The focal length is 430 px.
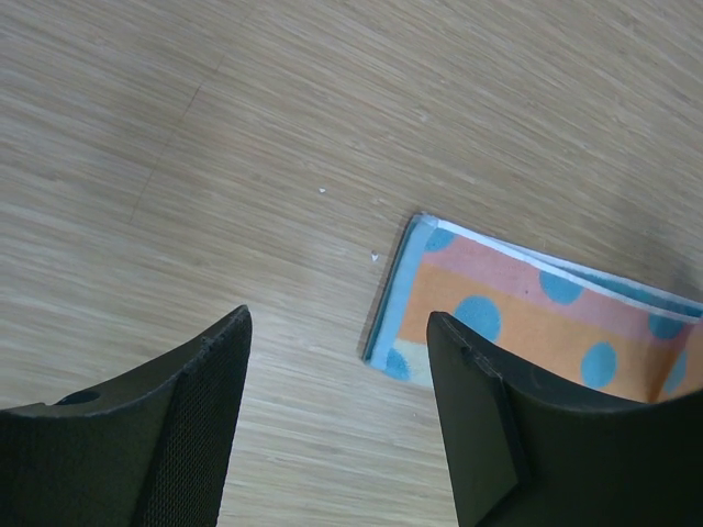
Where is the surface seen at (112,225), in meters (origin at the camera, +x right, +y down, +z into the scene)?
(-0.155, -0.026, 0.276)

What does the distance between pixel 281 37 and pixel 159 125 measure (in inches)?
4.02

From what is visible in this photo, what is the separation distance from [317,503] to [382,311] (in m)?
0.159

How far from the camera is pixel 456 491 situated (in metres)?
0.114

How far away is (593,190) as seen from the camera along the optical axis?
0.378 meters

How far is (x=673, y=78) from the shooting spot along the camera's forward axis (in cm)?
39.2

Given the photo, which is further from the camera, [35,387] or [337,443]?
[337,443]

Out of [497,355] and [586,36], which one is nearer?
[497,355]

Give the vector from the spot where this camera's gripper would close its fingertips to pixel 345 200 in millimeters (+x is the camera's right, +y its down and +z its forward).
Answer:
(-2, -66, 168)

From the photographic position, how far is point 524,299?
0.366 metres

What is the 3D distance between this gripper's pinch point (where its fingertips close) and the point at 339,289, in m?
0.173

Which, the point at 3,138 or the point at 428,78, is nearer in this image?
the point at 3,138

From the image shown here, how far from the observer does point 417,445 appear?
0.353m

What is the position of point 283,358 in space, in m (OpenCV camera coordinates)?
(-0.050, 0.068, 0.316)

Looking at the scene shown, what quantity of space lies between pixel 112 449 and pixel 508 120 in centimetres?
36.0

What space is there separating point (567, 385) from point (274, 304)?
0.248m

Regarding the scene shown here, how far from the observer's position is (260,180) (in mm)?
299

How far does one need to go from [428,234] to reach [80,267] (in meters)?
0.237

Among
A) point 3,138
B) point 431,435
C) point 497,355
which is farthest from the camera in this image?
point 431,435

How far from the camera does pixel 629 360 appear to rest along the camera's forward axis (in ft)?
1.334

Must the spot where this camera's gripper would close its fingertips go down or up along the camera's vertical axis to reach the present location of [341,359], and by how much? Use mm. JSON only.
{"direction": "down", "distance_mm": 53}

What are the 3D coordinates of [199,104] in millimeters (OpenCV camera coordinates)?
(-101, -107, 284)

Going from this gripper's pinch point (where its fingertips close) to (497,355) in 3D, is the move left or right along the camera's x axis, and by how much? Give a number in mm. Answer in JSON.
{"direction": "right", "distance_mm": 37}

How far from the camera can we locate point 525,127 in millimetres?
353

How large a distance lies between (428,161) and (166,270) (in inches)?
8.13

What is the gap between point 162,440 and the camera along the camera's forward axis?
75 millimetres

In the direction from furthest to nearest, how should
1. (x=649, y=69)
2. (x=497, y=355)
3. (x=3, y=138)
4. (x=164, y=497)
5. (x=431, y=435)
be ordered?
(x=649, y=69)
(x=431, y=435)
(x=3, y=138)
(x=497, y=355)
(x=164, y=497)
